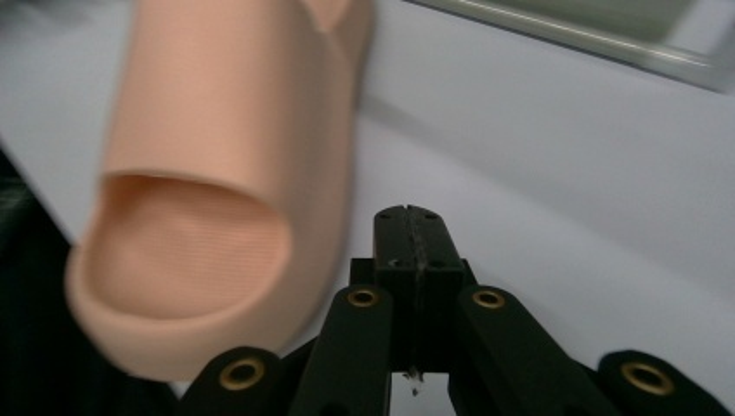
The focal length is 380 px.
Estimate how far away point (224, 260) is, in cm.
14.0
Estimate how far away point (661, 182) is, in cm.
15.3
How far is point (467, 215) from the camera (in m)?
0.163
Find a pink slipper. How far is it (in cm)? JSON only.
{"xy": [203, 259], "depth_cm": 14.1}
